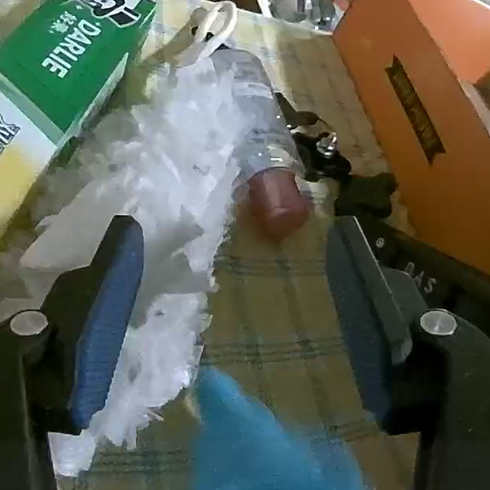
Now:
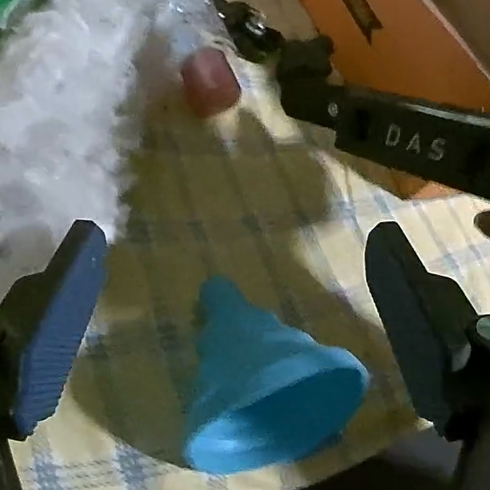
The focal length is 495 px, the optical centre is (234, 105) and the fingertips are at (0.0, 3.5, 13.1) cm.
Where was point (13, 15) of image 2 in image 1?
[87, 121]
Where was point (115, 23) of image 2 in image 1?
[189, 140]
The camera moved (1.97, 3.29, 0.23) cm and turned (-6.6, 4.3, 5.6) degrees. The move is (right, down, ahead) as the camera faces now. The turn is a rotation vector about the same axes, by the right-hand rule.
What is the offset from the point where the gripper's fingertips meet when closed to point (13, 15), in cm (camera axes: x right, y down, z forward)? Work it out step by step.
Match in image 1: (87, 121)
Lens distortion: too large to triangulate
Estimated depth ≈ 21.8 cm
Right of the camera ≈ -10.6 cm
Down from the camera ≈ -4.3 cm
Offset = (right, down, depth) − fingertips = (-10.6, -4.3, 21.8) − (0.0, 3.5, 13.1) = (-10.6, -7.8, 8.7) cm
Would the fingertips close on that exact spot? no
